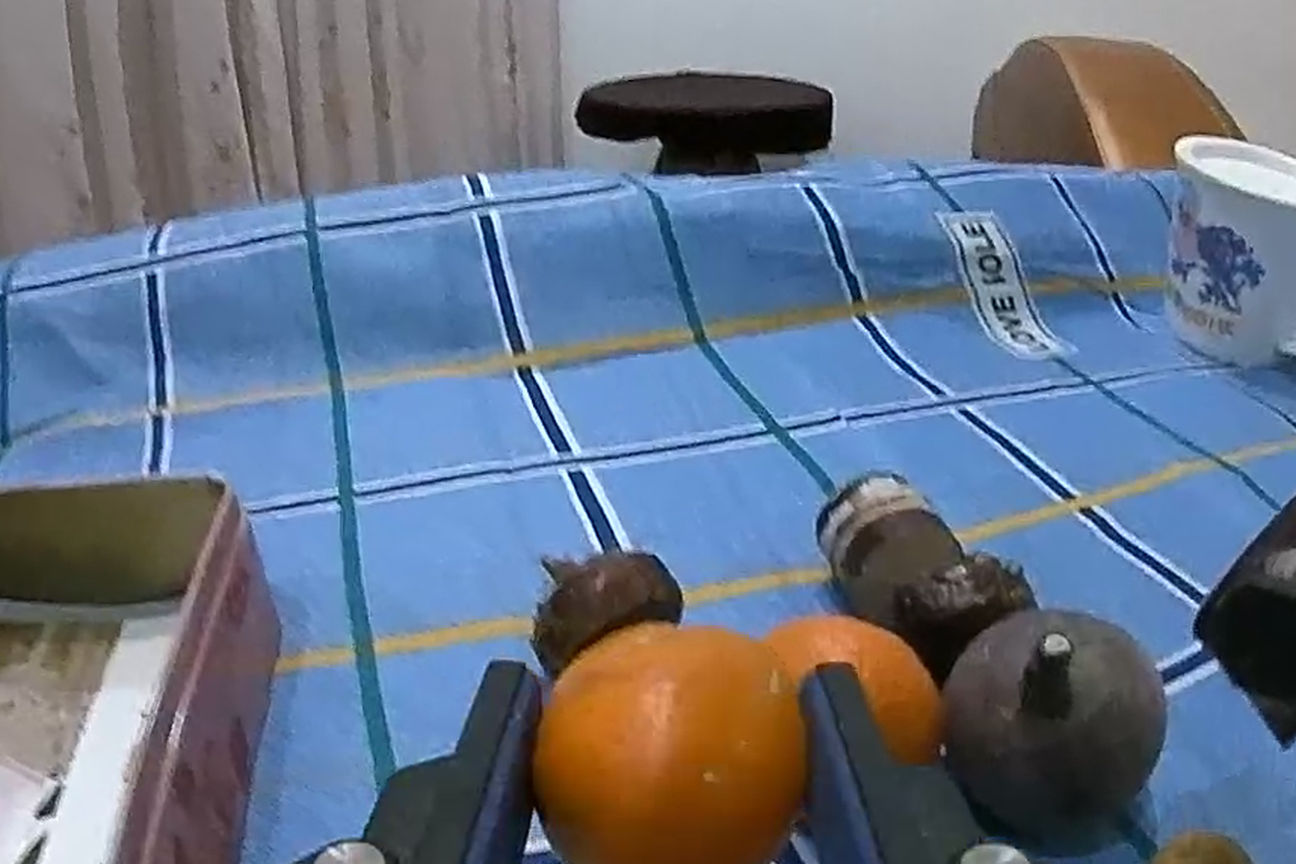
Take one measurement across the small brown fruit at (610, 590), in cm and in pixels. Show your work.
Physical size: about 3.5 cm
Opposite edges: (534, 626), (664, 565)
Size in pixels = sqrt((664 - 534)^2 + (626 - 565)^2) = 144 px
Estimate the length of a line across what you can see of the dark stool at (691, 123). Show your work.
Physical size: about 59.2 cm
Opposite edges: (577, 123), (833, 123)
Size in pixels = 833 - 577 = 256 px
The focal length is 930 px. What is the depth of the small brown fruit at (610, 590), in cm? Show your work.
Depth = focal length * physical size / size in pixels = 930 * 3.5 / 144 = 22.6 cm
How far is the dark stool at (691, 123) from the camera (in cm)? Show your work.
Depth = focal length * physical size / size in pixels = 930 * 59.2 / 256 = 215.1 cm
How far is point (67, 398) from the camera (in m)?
0.346
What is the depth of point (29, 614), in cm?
23.8
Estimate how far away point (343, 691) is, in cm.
22.8
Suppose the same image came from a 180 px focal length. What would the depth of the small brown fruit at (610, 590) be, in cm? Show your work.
Depth = focal length * physical size / size in pixels = 180 * 3.5 / 144 = 4.4 cm
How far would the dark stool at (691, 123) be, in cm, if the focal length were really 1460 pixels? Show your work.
Depth = focal length * physical size / size in pixels = 1460 * 59.2 / 256 = 337.6 cm
